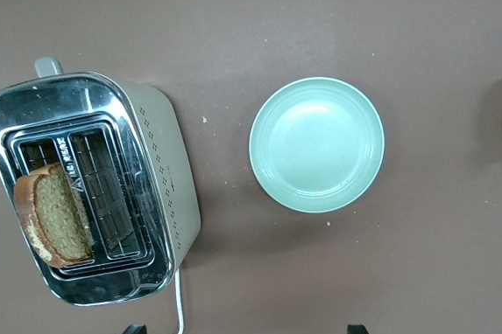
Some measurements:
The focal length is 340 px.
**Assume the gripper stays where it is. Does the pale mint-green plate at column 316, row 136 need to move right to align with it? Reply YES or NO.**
NO.

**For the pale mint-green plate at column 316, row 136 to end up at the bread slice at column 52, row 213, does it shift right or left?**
Left.

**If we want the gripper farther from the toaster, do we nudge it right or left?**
Right.

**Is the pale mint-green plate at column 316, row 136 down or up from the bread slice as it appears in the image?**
Up.

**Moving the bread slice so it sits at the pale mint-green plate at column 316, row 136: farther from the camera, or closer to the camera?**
Farther.

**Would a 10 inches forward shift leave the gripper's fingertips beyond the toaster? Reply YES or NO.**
YES.

